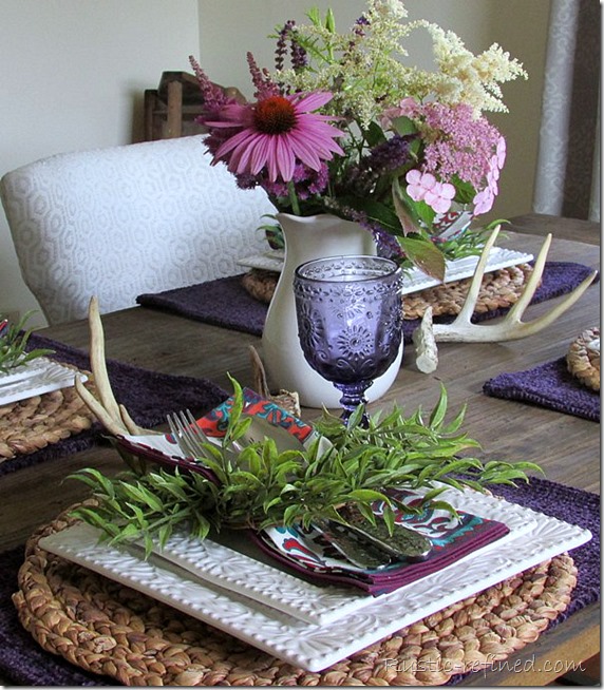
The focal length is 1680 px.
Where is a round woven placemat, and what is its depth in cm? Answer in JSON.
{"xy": [432, 298], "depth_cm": 194.7}
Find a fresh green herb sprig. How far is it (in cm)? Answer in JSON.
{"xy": [297, 476], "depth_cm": 129.4}
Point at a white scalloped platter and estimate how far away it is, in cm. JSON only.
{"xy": [339, 630], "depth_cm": 115.5}
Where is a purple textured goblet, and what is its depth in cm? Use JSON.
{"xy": [348, 322], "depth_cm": 145.1}
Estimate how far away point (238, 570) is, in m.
1.218
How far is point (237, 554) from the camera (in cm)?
124.2
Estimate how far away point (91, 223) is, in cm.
233.3
